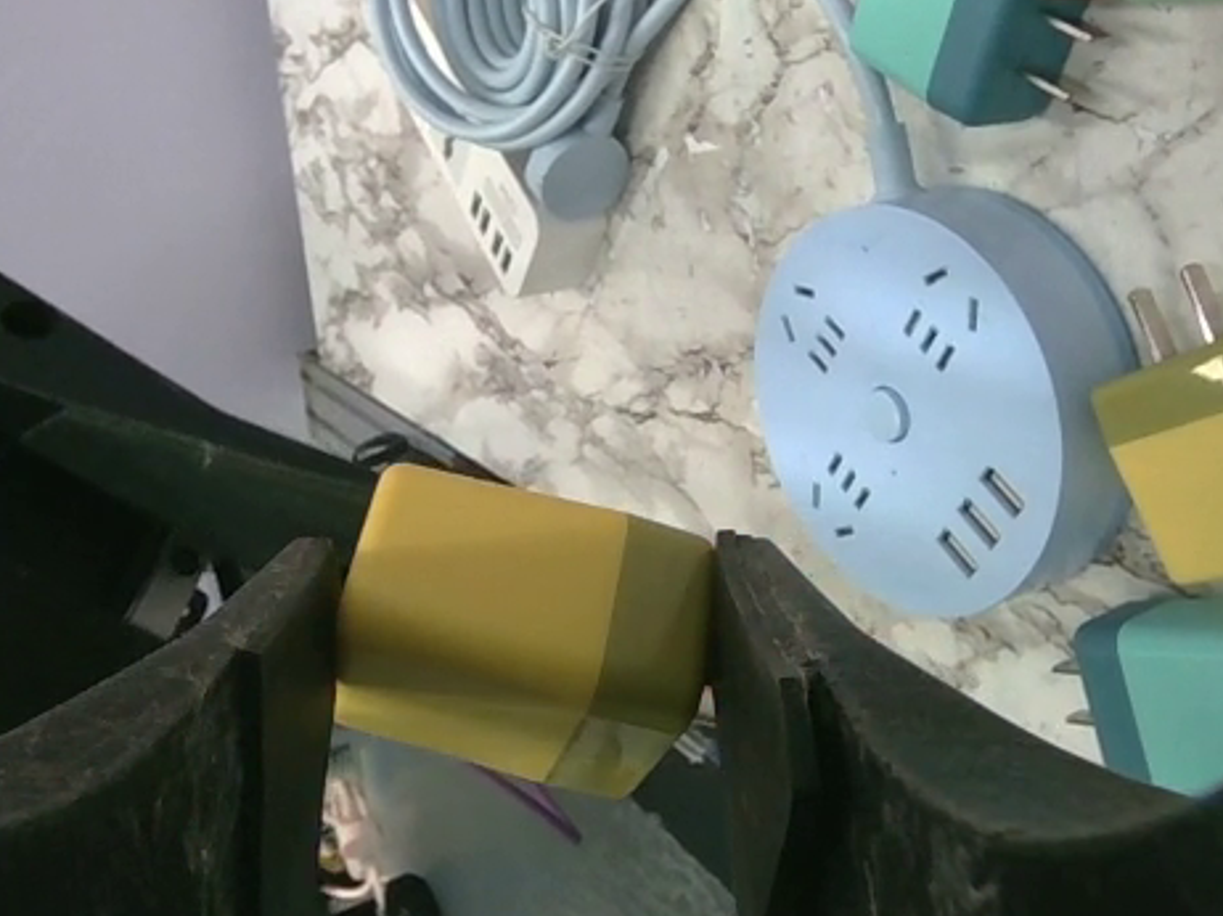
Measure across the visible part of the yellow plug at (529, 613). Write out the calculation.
True size: about 3.4 cm
Endpoints: (492, 765), (558, 498)
Size in pixels = sqrt((558 - 492)^2 + (765 - 498)^2) = 275 px
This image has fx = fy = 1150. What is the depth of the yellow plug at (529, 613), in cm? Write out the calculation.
Distance = focal length * true size / size in pixels = 1150 * 3.4 / 275 = 14.2 cm
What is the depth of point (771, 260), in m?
0.368
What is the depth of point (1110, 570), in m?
0.280
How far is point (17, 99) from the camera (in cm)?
74.6
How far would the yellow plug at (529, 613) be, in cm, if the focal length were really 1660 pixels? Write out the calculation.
Distance = focal length * true size / size in pixels = 1660 * 3.4 / 275 = 20.5 cm
